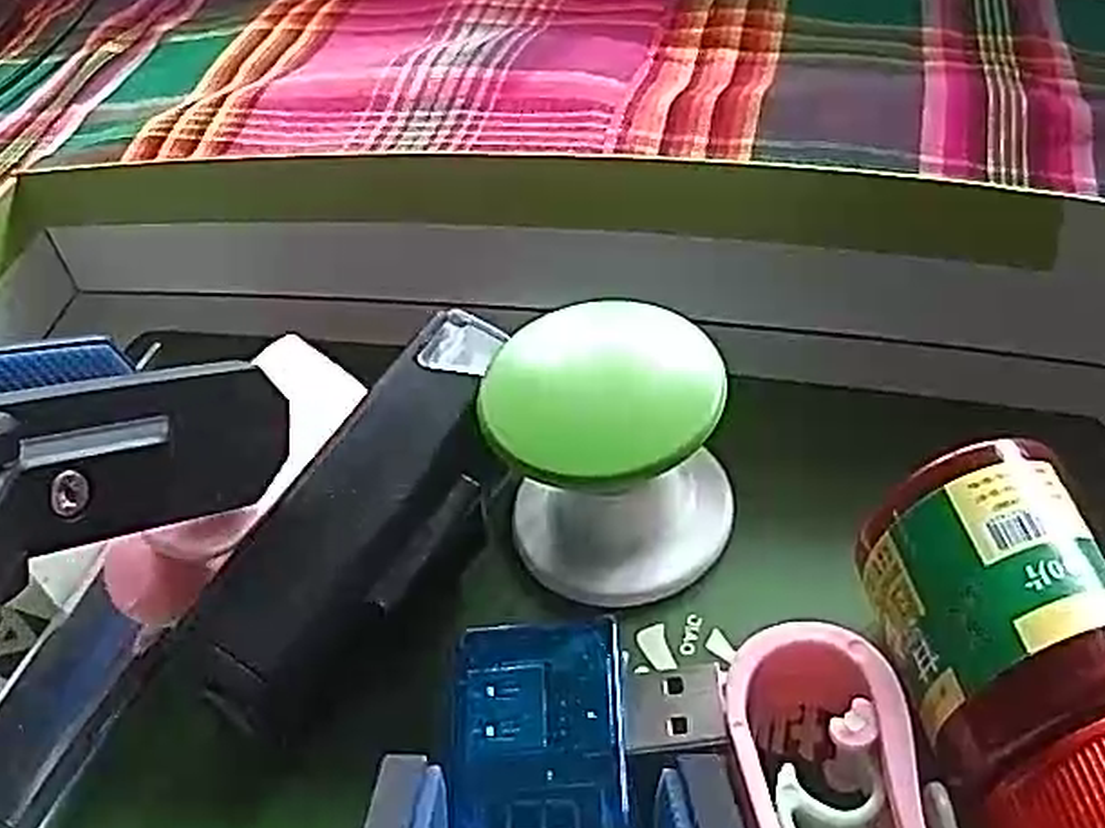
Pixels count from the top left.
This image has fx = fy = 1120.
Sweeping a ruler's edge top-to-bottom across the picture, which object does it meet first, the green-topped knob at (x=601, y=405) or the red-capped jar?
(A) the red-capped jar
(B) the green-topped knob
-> (B) the green-topped knob
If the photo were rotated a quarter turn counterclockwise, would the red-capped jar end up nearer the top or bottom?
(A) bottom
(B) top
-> (B) top
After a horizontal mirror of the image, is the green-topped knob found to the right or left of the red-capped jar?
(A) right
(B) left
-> (A) right
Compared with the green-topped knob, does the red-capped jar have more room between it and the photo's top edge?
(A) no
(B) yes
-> (B) yes
